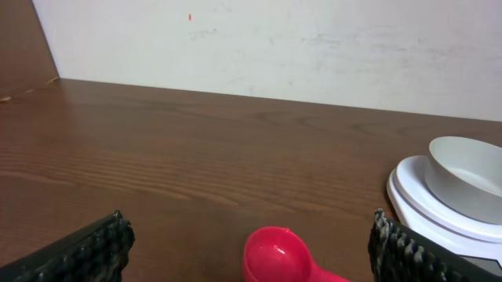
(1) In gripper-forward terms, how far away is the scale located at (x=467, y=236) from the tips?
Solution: approximately 129 millimeters
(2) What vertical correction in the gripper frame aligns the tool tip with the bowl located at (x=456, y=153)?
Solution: down: 91 millimeters
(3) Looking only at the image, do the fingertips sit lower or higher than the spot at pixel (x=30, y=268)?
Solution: higher
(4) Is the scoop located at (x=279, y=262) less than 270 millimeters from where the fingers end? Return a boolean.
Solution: true
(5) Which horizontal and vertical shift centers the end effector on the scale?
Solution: right: 232 millimeters, then down: 140 millimeters
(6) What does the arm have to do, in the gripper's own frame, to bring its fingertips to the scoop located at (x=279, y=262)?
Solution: right: 26 millimeters, then down: 143 millimeters, then forward: 100 millimeters
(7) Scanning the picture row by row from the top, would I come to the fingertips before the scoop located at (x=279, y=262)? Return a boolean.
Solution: true
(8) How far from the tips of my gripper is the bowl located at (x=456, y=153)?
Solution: approximately 365 millimeters
